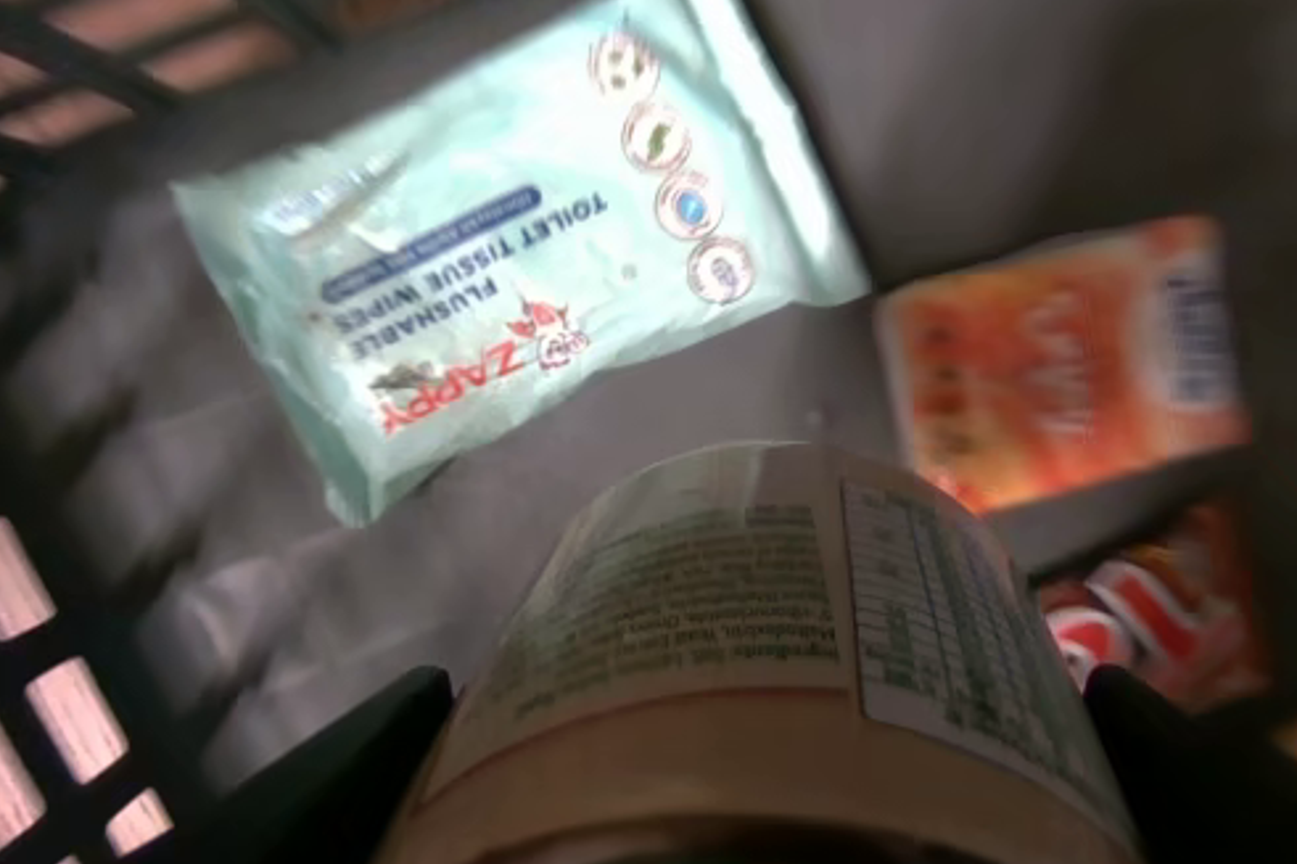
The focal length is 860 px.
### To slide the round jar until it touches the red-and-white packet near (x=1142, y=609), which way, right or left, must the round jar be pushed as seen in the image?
Right

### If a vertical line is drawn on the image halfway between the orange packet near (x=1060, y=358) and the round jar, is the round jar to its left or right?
Left

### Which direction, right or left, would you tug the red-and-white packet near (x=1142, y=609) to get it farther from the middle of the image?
Right

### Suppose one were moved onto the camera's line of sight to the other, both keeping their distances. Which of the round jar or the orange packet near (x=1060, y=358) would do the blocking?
The round jar

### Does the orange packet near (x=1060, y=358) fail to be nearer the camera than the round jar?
Yes

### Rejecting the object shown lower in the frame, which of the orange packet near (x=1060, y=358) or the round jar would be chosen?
The orange packet

